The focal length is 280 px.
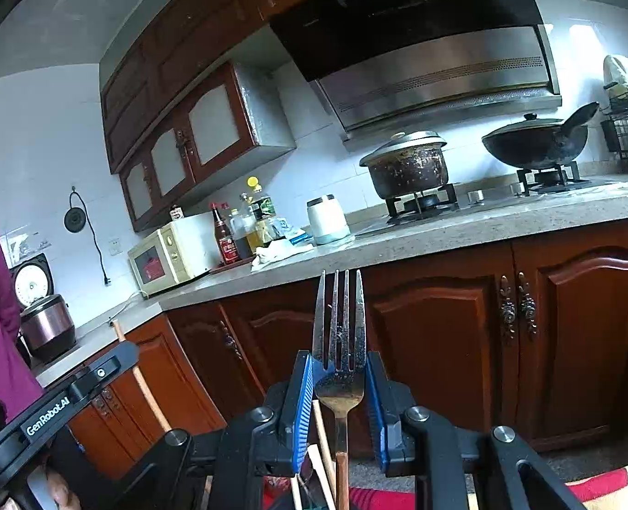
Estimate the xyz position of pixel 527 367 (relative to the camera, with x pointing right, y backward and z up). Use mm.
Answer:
(492, -478, -244)

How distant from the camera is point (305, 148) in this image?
1.21 meters

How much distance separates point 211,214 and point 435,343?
1.23m

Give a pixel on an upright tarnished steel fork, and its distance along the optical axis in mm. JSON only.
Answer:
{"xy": [339, 353], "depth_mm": 114}

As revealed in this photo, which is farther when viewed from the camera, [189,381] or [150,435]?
[189,381]

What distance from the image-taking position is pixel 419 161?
0.65 metres

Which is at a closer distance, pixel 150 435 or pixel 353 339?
pixel 353 339

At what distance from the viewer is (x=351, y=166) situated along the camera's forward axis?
1.14 m

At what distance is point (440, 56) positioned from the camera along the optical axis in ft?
2.38

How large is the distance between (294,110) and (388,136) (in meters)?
0.45

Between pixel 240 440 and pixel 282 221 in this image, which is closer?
pixel 240 440

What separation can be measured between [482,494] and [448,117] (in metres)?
1.12

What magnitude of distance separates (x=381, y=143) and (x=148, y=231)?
1.45 m

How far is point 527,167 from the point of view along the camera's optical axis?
0.58 meters

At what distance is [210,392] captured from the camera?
3.624 feet

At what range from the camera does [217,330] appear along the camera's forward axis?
0.91 metres

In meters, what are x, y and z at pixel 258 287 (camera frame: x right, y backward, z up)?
(-0.149, -0.746, -0.084)

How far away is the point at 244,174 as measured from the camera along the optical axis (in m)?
1.37
